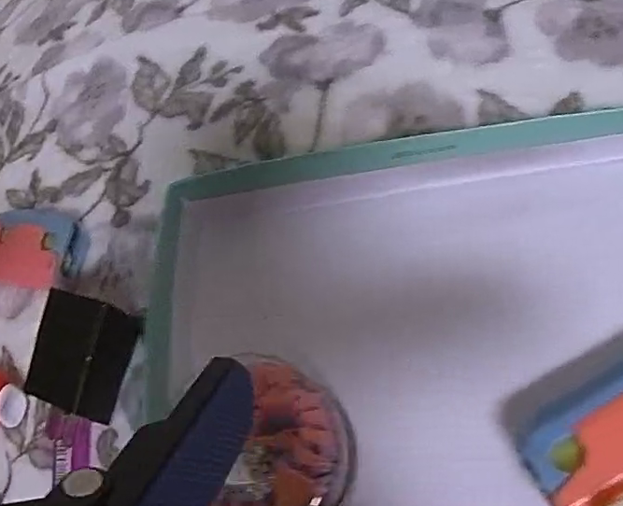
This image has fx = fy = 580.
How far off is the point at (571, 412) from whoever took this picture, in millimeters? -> 171mm, roughly.
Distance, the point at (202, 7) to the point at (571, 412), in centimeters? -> About 33.0cm.
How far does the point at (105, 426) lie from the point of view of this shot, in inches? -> The point at (105, 426) sits about 9.6in away.
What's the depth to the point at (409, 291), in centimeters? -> Looks like 23.0cm.
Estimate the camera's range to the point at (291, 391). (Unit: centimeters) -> The depth is 19.9cm.
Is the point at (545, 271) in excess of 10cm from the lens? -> yes
